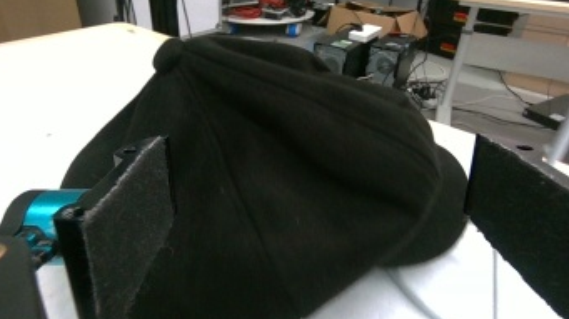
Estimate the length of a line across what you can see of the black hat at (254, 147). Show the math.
Actual span ≈ 13.7 cm
Edges: (226, 37), (299, 318)
Apparent span = sqrt((299 - 226)^2 + (318 - 37)^2) = 290 px
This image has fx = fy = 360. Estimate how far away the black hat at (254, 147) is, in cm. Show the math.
Distance = focal length * actual span / apparent span = 360 * 13.7 / 290 = 17.0 cm
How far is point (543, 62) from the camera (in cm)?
159.7
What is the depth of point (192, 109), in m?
0.17
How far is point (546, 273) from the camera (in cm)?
7.5
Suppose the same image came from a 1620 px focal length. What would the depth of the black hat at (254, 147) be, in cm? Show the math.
Distance = focal length * actual span / apparent span = 1620 * 13.7 / 290 = 76.5 cm
